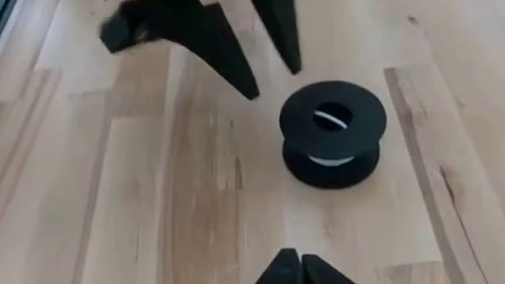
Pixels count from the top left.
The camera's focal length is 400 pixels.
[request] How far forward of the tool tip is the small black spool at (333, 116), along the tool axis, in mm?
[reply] Approx. 164 millimeters.
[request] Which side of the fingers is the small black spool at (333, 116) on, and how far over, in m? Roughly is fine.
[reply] It's 0.03 meters right.
